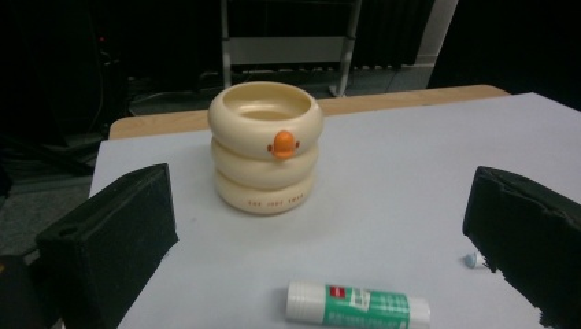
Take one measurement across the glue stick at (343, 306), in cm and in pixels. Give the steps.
Real size ~ 9.7 cm
Edges: (286, 301), (429, 314)
Size in the image = sqrt((429 - 286)**2 + (314 - 301)**2) = 144 px
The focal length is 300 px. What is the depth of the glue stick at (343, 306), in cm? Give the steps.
Depth = focal length * real size / size in the image = 300 * 9.7 / 144 = 20.2 cm
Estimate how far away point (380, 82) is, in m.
2.281
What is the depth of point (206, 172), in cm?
33.2
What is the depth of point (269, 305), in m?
0.217
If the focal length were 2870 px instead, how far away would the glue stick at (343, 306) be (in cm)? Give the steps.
Depth = focal length * real size / size in the image = 2870 * 9.7 / 144 = 193.3 cm
